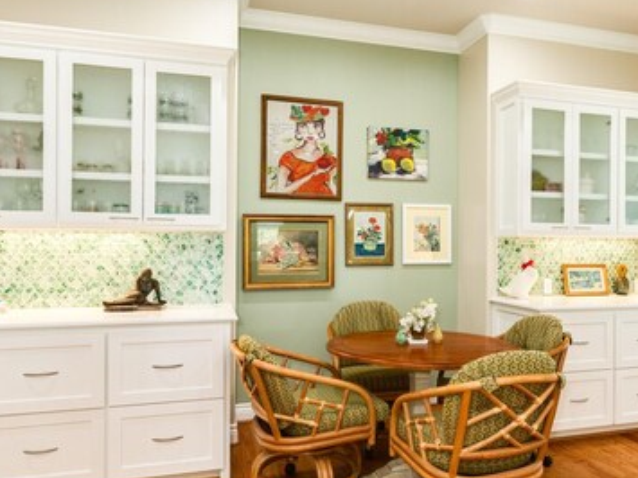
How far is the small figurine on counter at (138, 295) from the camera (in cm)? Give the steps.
Edge pixels: (104, 309), (153, 271)
Physical size ~ 36.5 cm
Size in pixels = sqrt((153 - 104)**2 + (309 - 271)**2) = 62 px
Focal length ~ 570 px
Depth = focal length * physical size / size in pixels = 570 * 36.5 / 62 = 335.6 cm
